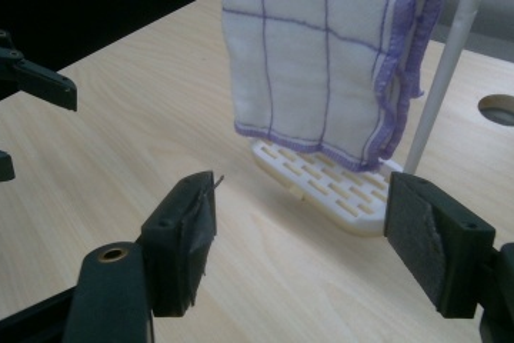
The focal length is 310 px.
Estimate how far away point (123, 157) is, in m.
0.346
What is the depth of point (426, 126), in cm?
17.3
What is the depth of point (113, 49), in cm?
51.1
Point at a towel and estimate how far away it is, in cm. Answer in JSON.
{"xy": [326, 55], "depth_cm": 17.0}
